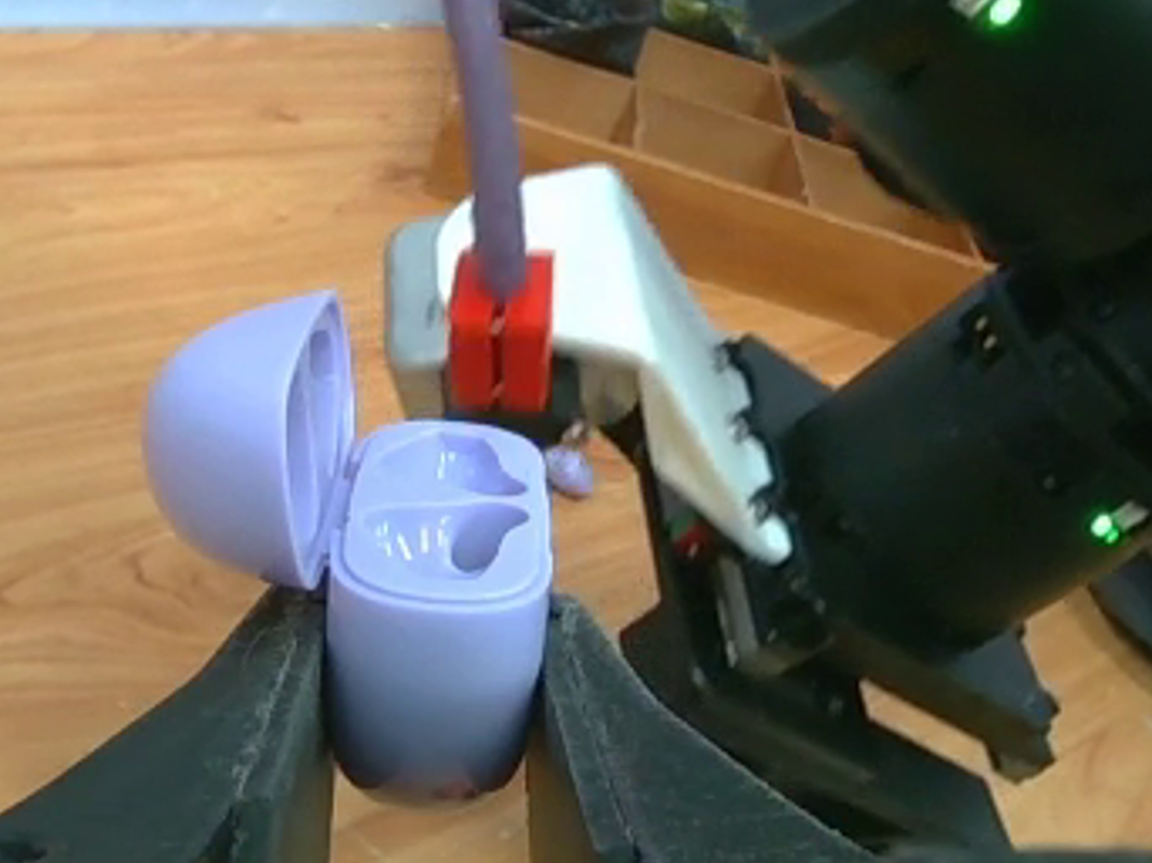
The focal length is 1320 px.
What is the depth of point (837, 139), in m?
0.673
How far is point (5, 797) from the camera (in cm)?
31.6
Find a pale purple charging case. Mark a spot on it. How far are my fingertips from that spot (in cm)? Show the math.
Where the fingertips would meet: at (431, 614), depth ≈ 14.9 cm
Pale purple charging case: at (422, 520), depth ≈ 12.1 cm
Forward = object depth - fingertip depth = 12.1 - 14.9 = -2.8 cm
Right of the fingertips ≈ -0.1 cm
Down from the fingertips ≈ -1.2 cm
Total distance = √(forward² + right² + down²) = √((-2.8)² + (-0.1)² + (-1.2)²) = 3.0 cm
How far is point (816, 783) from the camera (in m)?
0.238
